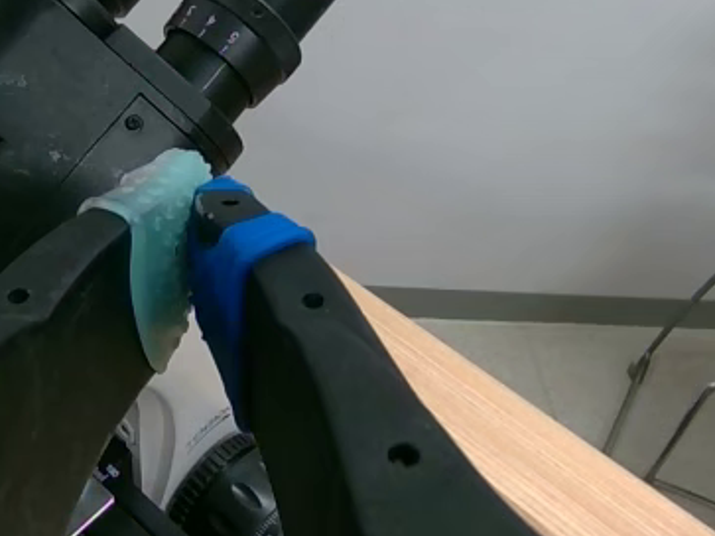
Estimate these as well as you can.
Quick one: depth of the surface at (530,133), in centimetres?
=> 127 cm.
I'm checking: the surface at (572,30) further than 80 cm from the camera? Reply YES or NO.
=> YES.
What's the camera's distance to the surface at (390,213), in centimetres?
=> 138 cm.
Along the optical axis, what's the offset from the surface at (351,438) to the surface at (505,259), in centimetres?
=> 142 cm.
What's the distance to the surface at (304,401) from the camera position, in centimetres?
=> 8 cm.
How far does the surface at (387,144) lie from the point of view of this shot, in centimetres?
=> 126 cm.
